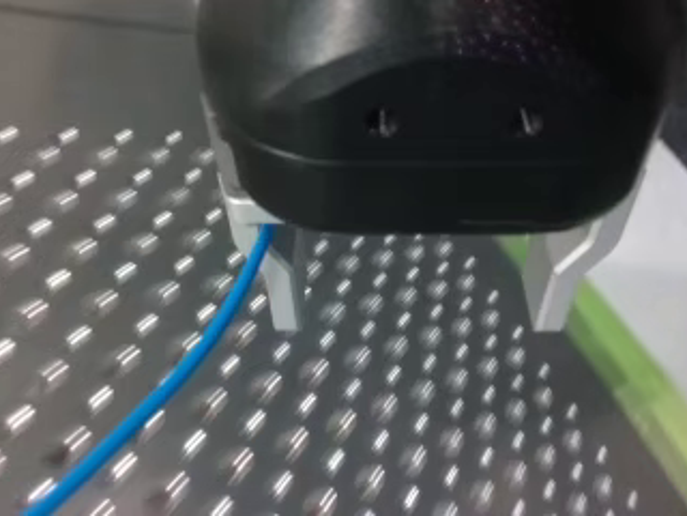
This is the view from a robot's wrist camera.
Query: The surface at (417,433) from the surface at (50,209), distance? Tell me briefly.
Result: Just about 14 centimeters.
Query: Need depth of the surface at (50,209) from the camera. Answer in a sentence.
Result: It's about 21 centimeters away.
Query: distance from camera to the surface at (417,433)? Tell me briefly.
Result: Approximately 22 centimeters.
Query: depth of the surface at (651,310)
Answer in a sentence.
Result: That's 36 centimeters.
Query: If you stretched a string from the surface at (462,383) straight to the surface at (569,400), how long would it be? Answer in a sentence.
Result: My estimate is 6 centimeters.
